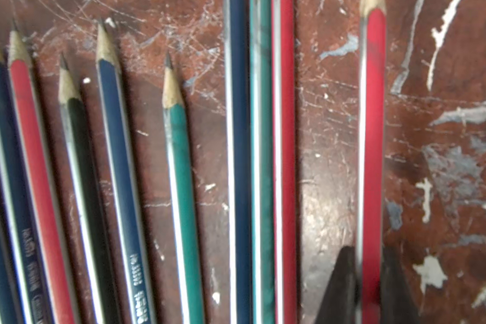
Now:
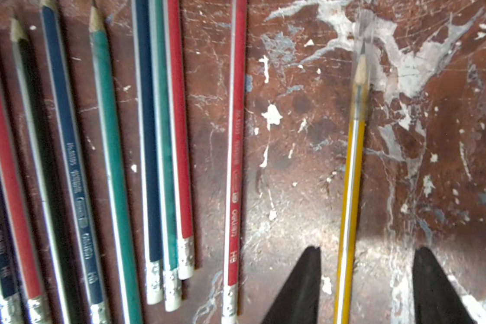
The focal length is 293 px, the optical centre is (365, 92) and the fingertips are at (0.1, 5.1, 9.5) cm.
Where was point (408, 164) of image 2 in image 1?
out of view
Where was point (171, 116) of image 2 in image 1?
[276, 248]
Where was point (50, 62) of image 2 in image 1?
[109, 133]
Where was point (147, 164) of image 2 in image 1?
[238, 308]
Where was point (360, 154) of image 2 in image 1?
out of view
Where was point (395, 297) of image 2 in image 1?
out of view
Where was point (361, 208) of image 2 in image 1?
out of view
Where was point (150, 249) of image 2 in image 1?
out of view
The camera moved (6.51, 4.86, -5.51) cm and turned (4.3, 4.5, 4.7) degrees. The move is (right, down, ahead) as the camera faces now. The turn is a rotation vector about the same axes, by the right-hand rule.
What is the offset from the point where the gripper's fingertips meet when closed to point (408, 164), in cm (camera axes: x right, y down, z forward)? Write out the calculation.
Match in image 1: out of view, so can't triangulate
Depth ≈ 13.7 cm
Right of the camera ≈ 2.0 cm
Down from the camera ≈ 3.1 cm
From the fingertips = (right, down, depth) - fingertips = (2.0, 3.1, 13.7) - (0.1, 5.1, 9.5) = (1.9, -2.0, 4.2) cm
Between the fingers? no
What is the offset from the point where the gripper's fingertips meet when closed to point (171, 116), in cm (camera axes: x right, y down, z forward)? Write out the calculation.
Match in image 1: (276, 248)
Lens distortion: small
Corrected for the turn = (276, 248) rotated by (-4.3, -4.5, -4.7) degrees = (261, 291)
Disparity in y = 291 - 116 = 175 px
Pixels from centre = 291 - 92 = 199 px
Depth = (focal length · move down - pixels from centre · move ahead) / disparity = (293 · 4.86 - 199 · (-5.51)) / 175 = (1423.98 - (-1096.49)) / 175 = 2520.47 / 175 = 14.4 cm
Right of the camera = (x - centre x) · depth / focal length = (171 - 365) · 14.4 / 293 = -9.5 cm
Down from the camera = (y - centre y) · depth / focal length = (116 - 92) · 14.4 / 293 = 1.2 cm
From the fingertips = (right, down, depth) - fingertips = (-9.5, 1.2, 14.4) - (0.1, 5.1, 9.5) = (-9.6, -3.9, 4.9) cm
Between the fingers? no
